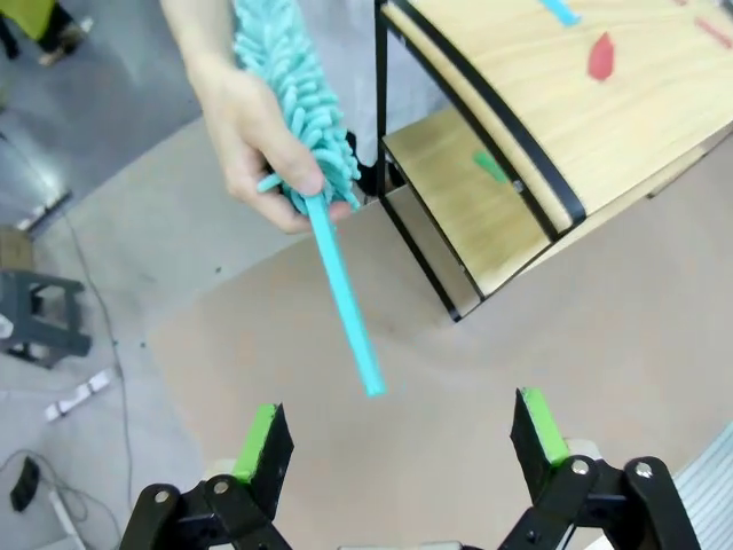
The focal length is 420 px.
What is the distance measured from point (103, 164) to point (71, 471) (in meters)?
1.446

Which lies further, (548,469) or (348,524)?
(348,524)

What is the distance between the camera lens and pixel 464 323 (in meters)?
0.539

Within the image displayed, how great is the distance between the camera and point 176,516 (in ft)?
0.283

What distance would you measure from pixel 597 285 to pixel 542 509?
549mm

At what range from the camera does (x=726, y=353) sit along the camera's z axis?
50.8 cm

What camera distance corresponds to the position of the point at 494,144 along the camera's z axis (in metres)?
0.228

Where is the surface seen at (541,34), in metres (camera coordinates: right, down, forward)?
(0.120, -0.176, 0.243)

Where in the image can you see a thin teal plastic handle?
(345,303)

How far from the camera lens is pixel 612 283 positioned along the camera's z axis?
1.786ft

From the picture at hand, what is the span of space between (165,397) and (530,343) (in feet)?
4.501

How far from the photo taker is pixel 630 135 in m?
0.222

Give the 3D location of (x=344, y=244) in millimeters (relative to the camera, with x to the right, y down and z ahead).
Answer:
(-39, -52, 571)

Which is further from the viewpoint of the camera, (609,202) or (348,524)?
(348,524)

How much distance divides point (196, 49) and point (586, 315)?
560 mm

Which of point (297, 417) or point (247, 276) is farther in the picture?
point (247, 276)

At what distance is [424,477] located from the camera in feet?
1.620

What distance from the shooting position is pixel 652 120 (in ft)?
0.738
